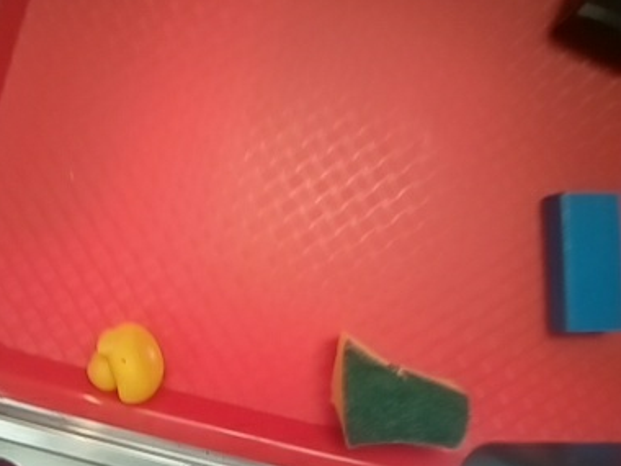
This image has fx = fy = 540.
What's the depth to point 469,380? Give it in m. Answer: 0.254 m
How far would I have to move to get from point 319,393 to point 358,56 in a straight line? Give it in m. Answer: 0.158 m
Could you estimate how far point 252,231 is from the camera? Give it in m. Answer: 0.248 m
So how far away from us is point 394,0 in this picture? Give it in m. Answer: 0.274 m
